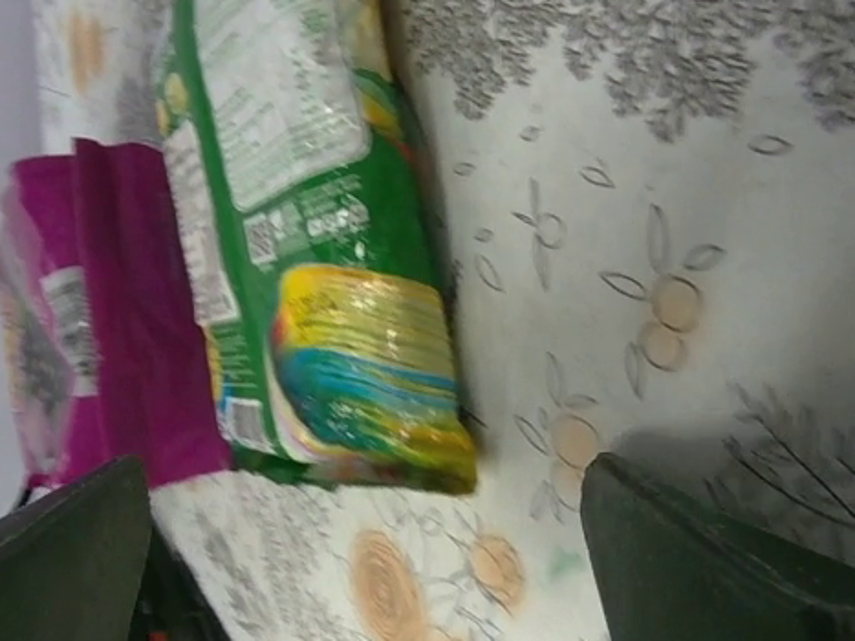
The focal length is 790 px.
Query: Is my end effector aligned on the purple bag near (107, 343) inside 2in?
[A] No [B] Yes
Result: A
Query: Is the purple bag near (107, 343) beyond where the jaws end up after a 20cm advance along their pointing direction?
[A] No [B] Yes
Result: A
